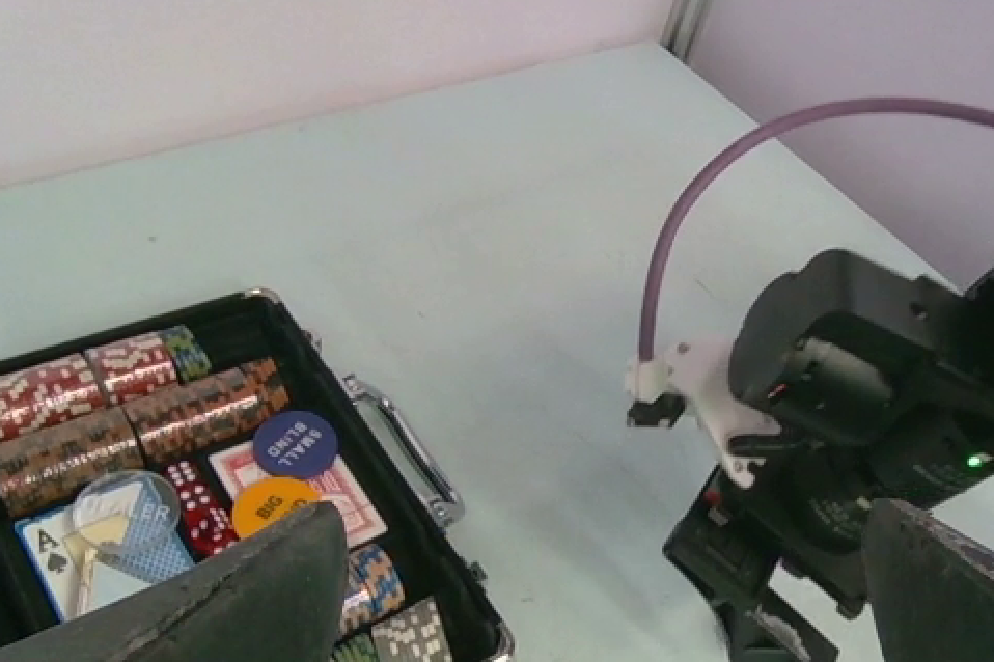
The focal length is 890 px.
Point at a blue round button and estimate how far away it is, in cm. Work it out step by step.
Pixel: (293, 438)
Opposite edges: (254, 445), (337, 445)
Span in the image = 337 - 254 = 83 px
Real span ~ 4.7 cm
Depth = focal length * real span / span in the image = 890 * 4.7 / 83 = 50.4 cm
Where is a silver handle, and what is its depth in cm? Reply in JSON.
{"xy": [445, 503], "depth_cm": 55.0}
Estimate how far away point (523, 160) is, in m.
0.802
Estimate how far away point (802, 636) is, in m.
0.427
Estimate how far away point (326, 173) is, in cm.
72.1
